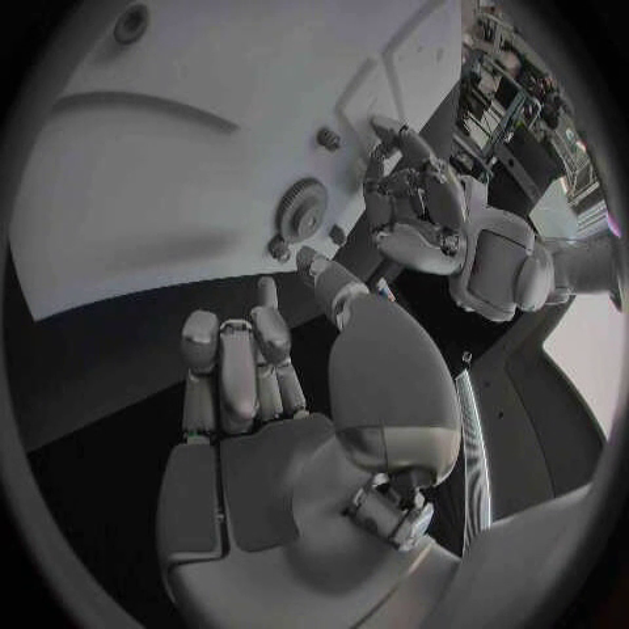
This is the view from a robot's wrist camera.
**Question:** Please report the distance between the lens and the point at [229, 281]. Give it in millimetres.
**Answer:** Approximately 164 millimetres

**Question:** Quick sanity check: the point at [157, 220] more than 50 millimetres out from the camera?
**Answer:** Yes

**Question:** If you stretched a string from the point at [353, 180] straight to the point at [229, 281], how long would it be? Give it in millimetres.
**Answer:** Approximately 182 millimetres

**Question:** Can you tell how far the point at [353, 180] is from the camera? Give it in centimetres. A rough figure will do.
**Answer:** Approximately 20 centimetres

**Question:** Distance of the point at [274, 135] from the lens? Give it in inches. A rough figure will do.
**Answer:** Approximately 4 inches

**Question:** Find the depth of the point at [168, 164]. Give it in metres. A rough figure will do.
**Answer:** Approximately 0.07 metres

